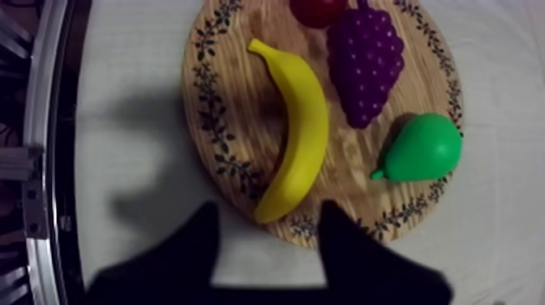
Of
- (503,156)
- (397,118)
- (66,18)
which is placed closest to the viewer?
(66,18)

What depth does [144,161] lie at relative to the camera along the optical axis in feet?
0.743

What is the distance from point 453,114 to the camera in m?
0.308

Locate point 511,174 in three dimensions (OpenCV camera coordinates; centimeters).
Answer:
(31.0, 2.9, 34.2)

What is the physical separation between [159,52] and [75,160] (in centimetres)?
11.0

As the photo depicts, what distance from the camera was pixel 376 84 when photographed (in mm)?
252

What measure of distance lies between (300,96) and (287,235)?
0.111 meters

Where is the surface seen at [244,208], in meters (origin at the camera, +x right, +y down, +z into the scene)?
(-0.028, 0.042, 0.238)

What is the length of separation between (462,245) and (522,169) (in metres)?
0.161

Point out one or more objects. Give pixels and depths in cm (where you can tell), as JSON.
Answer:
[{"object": "yellow banana", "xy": [300, 138], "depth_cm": 23.3}, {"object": "small red fruit", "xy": [318, 9]}, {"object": "round wooden board", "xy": [235, 90], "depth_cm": 24.7}, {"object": "green pear", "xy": [426, 146], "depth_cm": 24.7}]

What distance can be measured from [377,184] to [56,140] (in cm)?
27.6

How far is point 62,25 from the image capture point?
0.197m

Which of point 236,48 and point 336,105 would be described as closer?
point 236,48

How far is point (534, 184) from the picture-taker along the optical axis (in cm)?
36.2

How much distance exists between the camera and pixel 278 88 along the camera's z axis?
0.259m

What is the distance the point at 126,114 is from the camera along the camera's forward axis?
223 millimetres

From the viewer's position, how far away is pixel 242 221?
24.8 centimetres

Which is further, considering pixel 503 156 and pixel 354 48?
pixel 503 156
